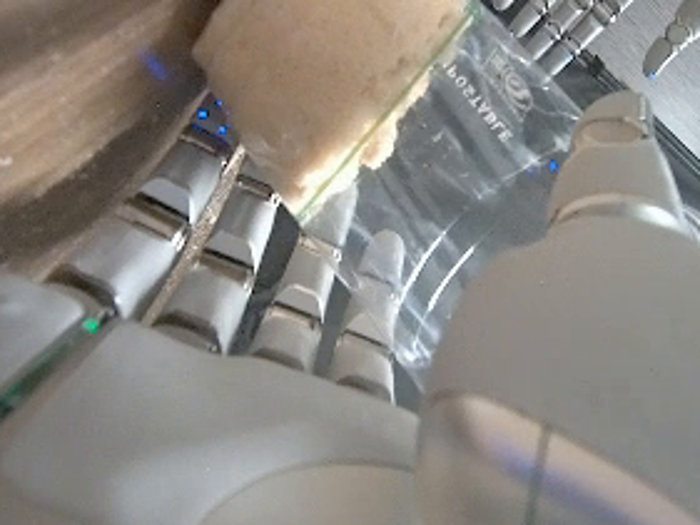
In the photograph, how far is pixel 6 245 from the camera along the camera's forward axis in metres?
0.138

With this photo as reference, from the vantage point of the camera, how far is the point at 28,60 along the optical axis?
8.7 cm

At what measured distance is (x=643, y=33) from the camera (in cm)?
191.1

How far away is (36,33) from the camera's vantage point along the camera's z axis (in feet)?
0.273

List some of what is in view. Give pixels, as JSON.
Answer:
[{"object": "cup", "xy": [489, 118]}]

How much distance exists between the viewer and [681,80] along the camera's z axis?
1.952 metres

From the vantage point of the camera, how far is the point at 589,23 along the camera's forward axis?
0.413 m

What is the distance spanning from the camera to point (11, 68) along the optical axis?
8.5cm

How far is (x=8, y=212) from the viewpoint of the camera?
0.124m
